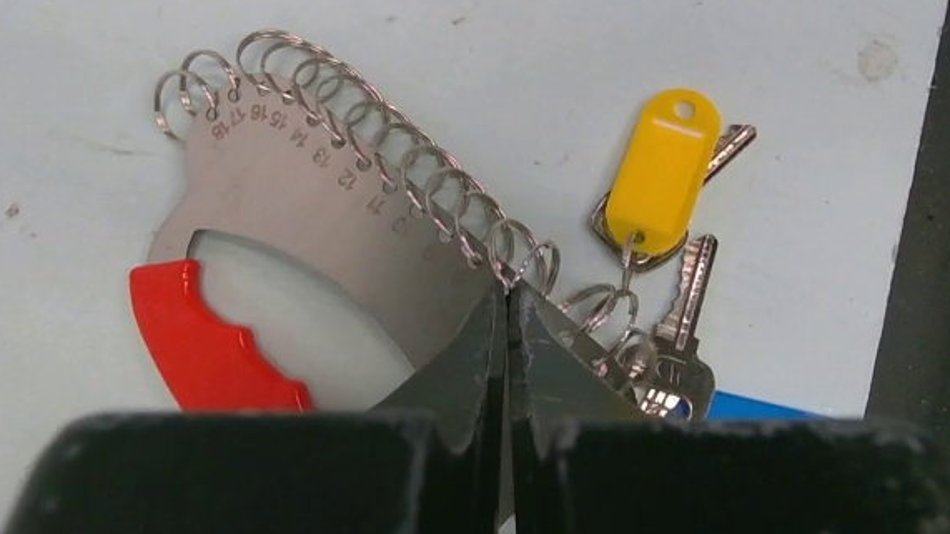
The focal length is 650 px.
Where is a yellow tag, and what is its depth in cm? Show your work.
Location: (659, 183)
Endpoints: (636, 249), (689, 90)
Apparent span = √((689 - 636)² + (249 - 90)²) = 168 px
Physical span ≈ 4.8 cm
Depth = focal length · physical span / apparent span = 650 · 4.8 / 168 = 18.6 cm
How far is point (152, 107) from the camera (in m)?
0.196
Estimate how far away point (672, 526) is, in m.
0.031
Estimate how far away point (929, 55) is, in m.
0.184
